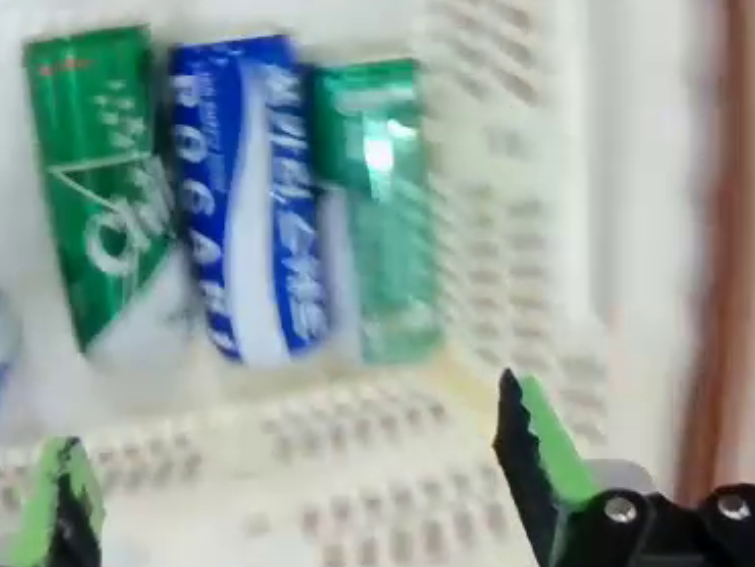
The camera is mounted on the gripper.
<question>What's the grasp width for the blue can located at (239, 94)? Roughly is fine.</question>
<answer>Around 2 inches.</answer>
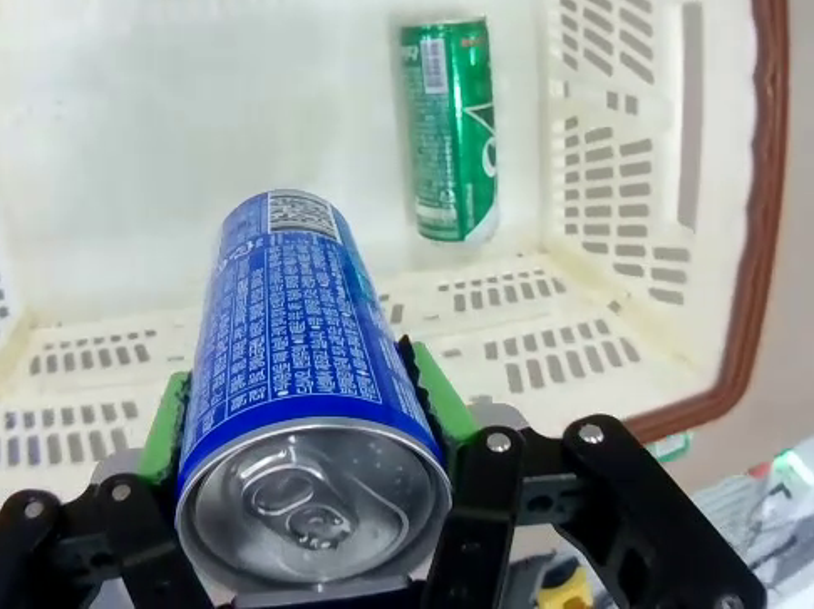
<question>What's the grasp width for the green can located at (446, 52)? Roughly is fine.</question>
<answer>Around 2 inches.</answer>
